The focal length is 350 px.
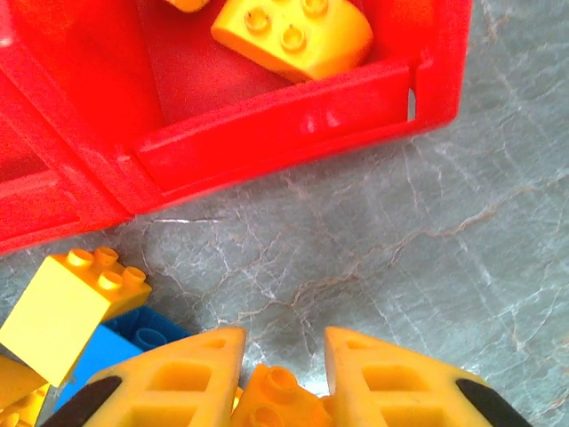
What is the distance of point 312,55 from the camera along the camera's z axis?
132mm

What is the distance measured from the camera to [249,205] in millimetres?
155

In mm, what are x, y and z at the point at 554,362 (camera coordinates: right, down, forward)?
(106, 60, 137)

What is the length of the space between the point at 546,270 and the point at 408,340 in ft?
0.203

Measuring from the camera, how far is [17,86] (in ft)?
0.287

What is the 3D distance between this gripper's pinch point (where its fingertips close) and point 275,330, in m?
0.060

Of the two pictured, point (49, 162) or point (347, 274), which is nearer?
point (49, 162)

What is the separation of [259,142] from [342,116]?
28mm

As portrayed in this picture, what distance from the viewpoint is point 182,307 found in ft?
0.512

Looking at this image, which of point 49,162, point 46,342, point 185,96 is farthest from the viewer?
point 185,96

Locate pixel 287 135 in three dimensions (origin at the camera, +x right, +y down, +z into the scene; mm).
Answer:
(0, -24, 112)

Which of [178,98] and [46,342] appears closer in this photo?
[46,342]

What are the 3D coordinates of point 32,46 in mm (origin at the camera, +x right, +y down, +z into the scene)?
(-62, -40, 84)

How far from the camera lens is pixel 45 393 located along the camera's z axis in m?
0.159

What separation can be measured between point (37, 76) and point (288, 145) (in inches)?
2.76

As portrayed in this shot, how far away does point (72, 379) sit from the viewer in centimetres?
12.8

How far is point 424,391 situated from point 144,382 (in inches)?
1.99

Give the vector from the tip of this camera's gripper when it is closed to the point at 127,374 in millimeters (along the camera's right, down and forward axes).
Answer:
(-30, -4, -29)

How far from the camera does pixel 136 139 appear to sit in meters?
0.112

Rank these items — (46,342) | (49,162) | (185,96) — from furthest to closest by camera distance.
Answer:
(185,96) > (46,342) > (49,162)

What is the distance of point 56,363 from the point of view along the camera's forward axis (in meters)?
0.128

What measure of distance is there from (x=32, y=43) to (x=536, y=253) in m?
0.182

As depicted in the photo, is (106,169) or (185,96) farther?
(185,96)

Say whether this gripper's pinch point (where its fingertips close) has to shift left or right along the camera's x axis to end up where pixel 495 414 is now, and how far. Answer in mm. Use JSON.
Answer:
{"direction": "right", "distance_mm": 32}

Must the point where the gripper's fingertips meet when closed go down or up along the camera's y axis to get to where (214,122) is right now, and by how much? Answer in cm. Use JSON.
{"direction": "up", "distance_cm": 6.2}

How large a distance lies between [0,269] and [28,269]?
1.5cm

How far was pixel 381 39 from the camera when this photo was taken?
5.32 inches
